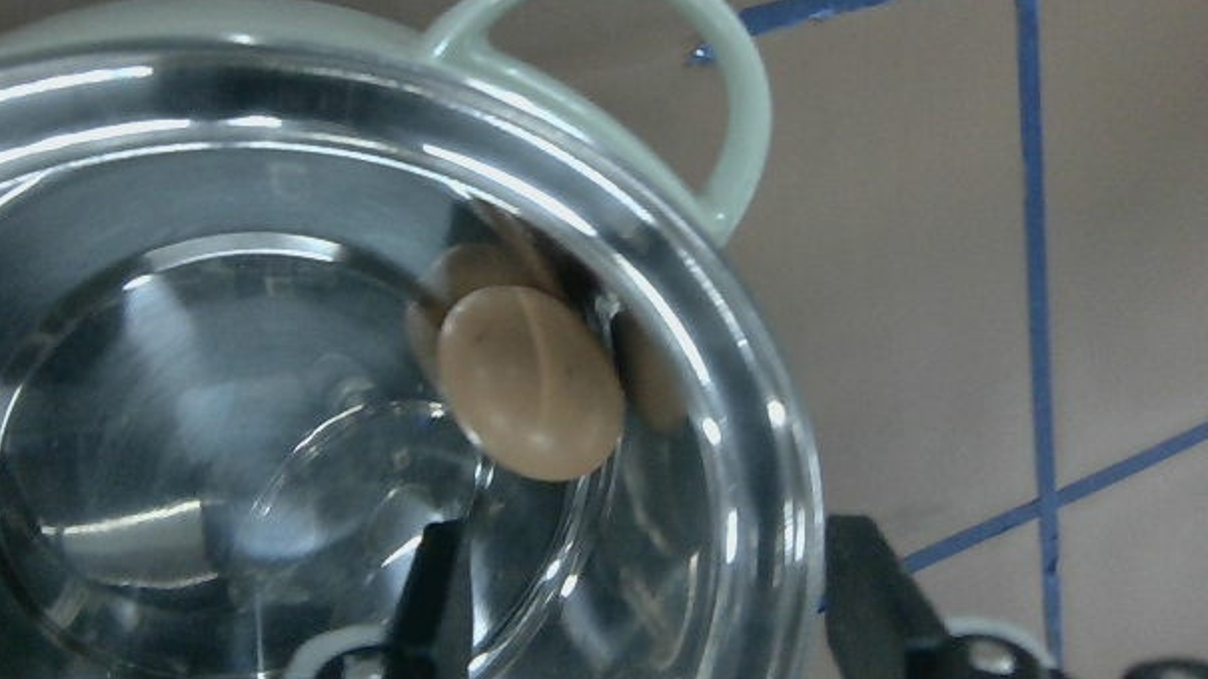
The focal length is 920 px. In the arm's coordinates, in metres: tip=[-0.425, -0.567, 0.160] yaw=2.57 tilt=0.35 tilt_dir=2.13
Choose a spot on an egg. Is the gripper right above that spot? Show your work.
Egg: pixel (532, 386)
Where the gripper would land: (511, 375)
Error right in the picture ≈ 0.004 m
Error up in the picture ≈ -0.003 m
Picture right, in the arm's axes = (cos(yaw), sin(yaw)) = (cos(2.57), sin(2.57)) = (-0.841, 0.541)
Picture up, in the arm's axes = (-sin(yaw), cos(yaw)) = (-0.541, -0.841)
Move = error right × picture right + error up × picture up = 0.004 × (-0.841, 0.541) + (-0.003) × (-0.541, -0.841) = (-0.002, 0.005) m
Goal = tip + move = (-0.425, -0.567) + (-0.002, 0.005) = (-0.427, -0.562) m
Distance to move = √((-0.002)² + 0.005²) = 0.005 m
Lined up (within 0.02 m)? 0.005 < 0.02, so yes
